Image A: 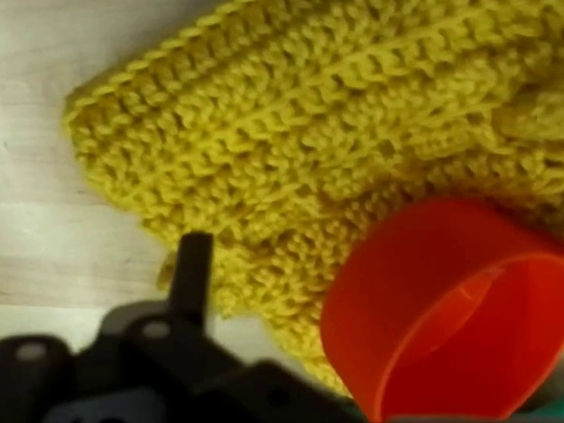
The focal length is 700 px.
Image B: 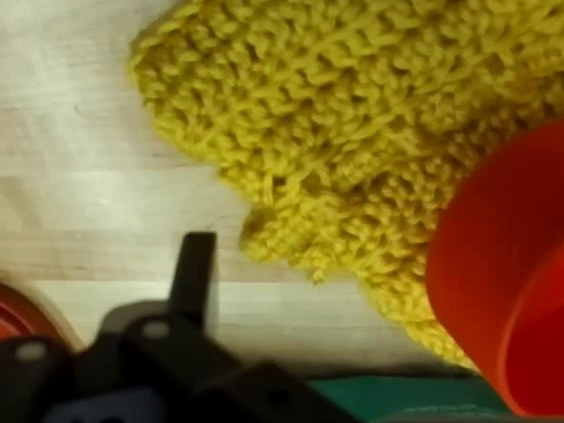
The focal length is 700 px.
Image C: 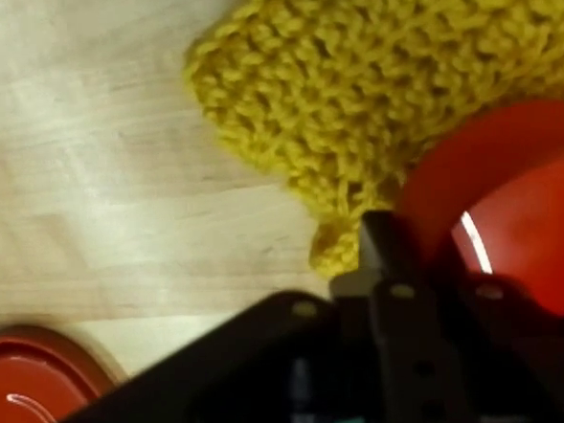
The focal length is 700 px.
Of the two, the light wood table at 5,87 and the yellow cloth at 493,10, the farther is the light wood table.
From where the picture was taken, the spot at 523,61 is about 16.0 cm away.
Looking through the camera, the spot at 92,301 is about 30.0 cm away.
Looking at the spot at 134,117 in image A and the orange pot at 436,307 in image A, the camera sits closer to the orange pot at 436,307 in image A.
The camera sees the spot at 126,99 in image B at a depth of 26.0 cm.
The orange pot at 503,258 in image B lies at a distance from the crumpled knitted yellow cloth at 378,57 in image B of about 5.8 cm.
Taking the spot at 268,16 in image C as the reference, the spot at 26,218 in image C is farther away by 11.1 cm.
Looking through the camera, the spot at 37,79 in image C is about 25.4 cm away.
